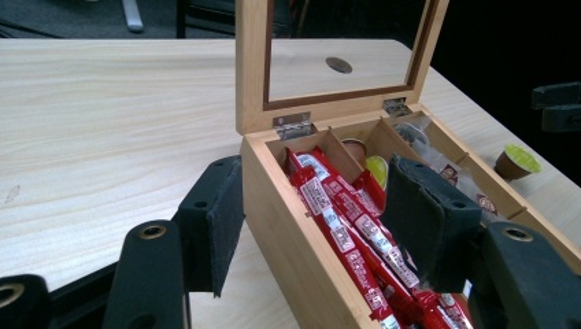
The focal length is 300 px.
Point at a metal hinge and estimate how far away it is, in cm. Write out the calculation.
Pixel: (293, 126)
Edge pixels: (291, 116), (295, 137)
Size in the image = sqrt((295 - 291)^2 + (137 - 116)^2) = 21 px
True size: about 1.9 cm
Depth = focal length * true size / size in the image = 300 * 1.9 / 21 = 27.1 cm
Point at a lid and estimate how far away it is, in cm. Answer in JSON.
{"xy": [332, 78], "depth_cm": 26.8}
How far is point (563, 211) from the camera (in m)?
0.414
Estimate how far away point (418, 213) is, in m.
0.083
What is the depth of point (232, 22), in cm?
105.3
